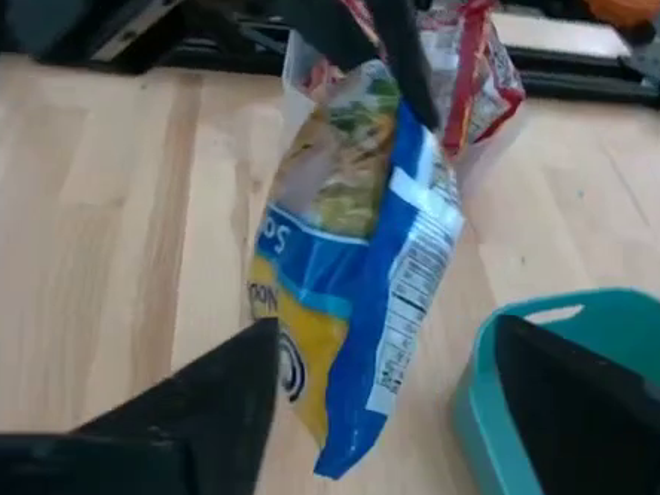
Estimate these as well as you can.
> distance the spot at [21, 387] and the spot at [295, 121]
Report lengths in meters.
0.255
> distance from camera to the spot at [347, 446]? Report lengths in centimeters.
12.6
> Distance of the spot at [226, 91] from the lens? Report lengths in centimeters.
46.0
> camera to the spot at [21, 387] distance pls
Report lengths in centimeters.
27.7
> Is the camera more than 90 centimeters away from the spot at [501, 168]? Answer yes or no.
No
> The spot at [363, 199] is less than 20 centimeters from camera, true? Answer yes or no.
Yes
